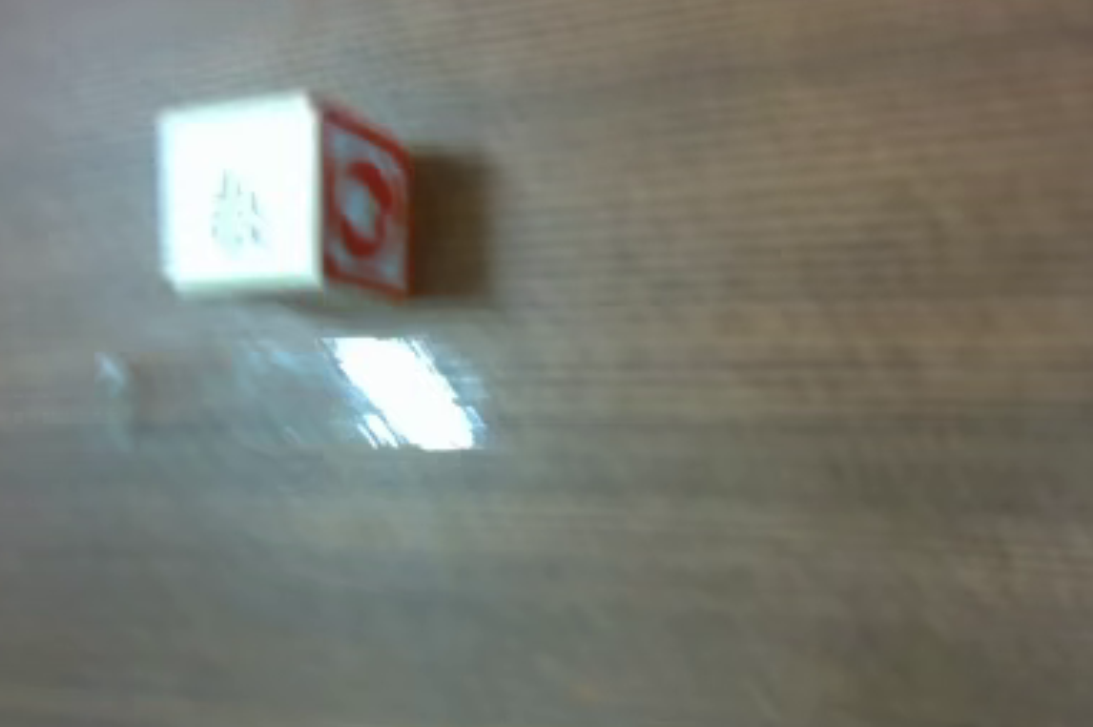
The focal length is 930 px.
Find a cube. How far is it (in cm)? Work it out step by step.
Pixel: (284, 173)
Endpoints: (161, 194), (407, 194)
Size in the image = 407 - 161 = 246 px
Actual size ≈ 4.1 cm
Distance from the camera = focal length · actual size / size in the image = 930 · 4.1 / 246 = 15.5 cm
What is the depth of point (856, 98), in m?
0.149
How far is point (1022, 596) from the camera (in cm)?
14.3
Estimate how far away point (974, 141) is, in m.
0.143
